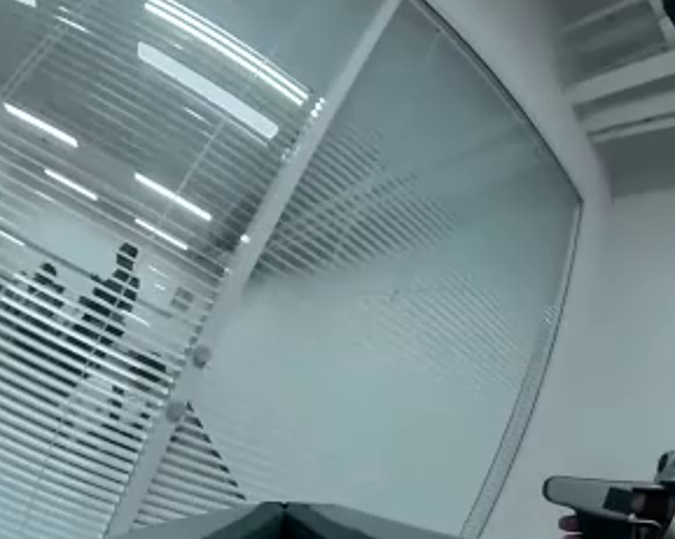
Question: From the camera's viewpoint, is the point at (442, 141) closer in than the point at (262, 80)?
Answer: no

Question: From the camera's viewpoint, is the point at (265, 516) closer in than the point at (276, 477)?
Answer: yes

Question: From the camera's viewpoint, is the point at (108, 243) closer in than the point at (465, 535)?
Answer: yes

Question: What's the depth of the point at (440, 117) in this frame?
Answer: approximately 98.6 cm

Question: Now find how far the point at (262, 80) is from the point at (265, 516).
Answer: approximately 80.0 cm

